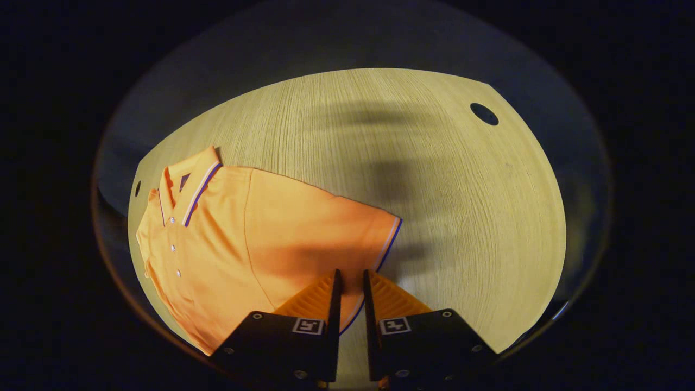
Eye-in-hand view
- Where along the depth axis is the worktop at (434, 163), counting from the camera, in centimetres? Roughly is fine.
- 15 centimetres
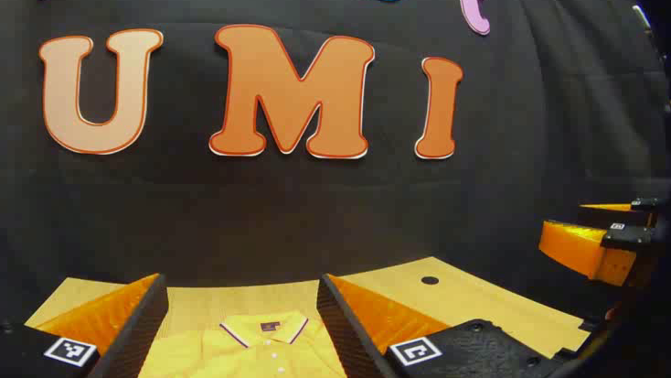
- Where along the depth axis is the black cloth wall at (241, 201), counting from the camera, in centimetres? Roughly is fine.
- 62 centimetres
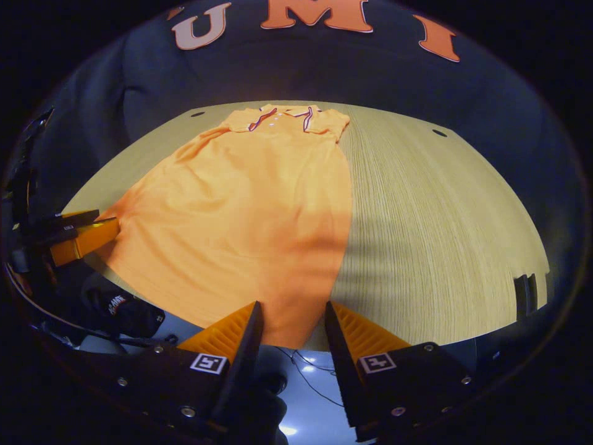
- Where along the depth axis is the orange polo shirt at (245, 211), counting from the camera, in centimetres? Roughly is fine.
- 20 centimetres
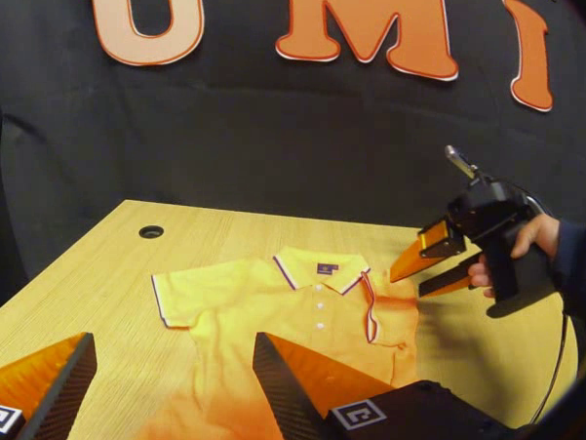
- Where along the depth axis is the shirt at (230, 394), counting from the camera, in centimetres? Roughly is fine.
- 30 centimetres
